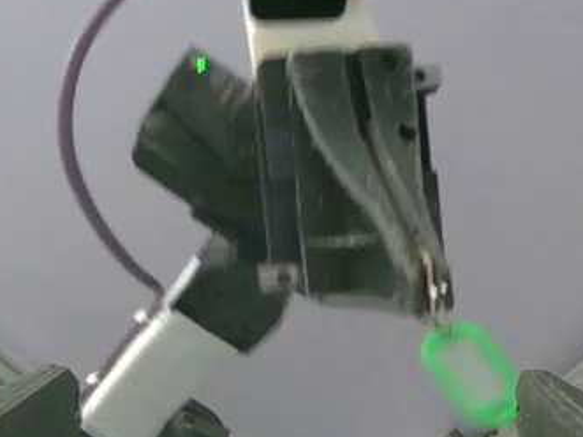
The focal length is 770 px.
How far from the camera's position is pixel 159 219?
2.636 feet

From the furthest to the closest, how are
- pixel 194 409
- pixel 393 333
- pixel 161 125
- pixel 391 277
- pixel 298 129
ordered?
pixel 393 333 → pixel 194 409 → pixel 161 125 → pixel 298 129 → pixel 391 277

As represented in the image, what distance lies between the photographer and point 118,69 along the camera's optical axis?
0.760m

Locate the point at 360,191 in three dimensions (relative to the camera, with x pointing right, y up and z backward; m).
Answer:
(0.025, 0.009, -0.273)

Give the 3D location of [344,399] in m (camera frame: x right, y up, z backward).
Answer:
(0.064, -0.219, -0.909)

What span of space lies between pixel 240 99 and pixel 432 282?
0.185 metres

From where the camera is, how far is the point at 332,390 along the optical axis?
2.963 ft

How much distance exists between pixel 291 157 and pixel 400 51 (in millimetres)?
61

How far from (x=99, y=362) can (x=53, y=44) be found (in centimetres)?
33.2

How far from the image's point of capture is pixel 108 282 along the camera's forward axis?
2.659ft

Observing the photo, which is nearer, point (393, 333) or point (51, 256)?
point (51, 256)

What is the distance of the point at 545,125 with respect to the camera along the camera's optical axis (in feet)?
2.729

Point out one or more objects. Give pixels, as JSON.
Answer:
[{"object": "green tag", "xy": [467, 372]}]

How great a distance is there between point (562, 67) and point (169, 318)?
1.792 feet

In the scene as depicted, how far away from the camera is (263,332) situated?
0.457 metres

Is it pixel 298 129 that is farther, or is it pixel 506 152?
pixel 506 152

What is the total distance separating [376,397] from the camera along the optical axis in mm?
915

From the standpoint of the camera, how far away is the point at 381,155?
28.7 cm
